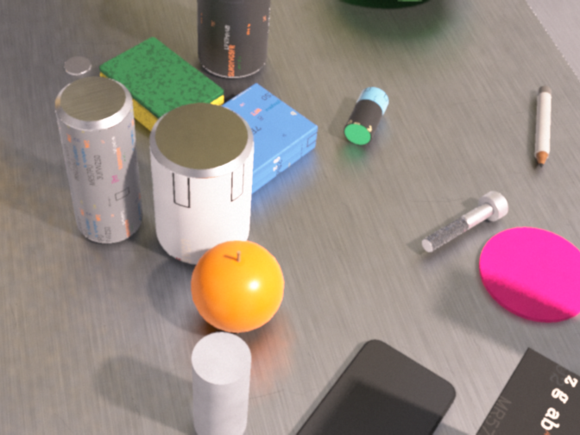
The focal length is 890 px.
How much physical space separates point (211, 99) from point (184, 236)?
15.9 cm

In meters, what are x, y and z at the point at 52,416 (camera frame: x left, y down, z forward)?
(0.163, 0.136, 0.606)

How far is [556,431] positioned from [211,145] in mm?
294

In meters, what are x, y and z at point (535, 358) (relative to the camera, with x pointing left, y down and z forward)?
(-0.142, 0.081, 0.519)

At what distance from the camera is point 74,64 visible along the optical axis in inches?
32.59

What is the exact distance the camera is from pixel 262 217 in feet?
2.396

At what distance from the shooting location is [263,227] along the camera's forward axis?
0.723 meters

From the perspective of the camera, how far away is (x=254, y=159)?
2.405 feet

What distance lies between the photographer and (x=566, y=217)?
0.753 metres

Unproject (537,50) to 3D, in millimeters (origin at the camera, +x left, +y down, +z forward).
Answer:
(-244, -165, 888)

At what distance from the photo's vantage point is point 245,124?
642mm

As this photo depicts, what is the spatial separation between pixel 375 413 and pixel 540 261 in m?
0.200

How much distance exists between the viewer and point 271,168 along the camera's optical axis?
0.744 m

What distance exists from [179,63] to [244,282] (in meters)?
0.265

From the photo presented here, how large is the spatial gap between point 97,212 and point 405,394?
0.859 ft

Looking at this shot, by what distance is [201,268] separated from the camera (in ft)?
2.066

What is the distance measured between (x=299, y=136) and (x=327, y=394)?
0.762ft

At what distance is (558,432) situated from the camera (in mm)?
490
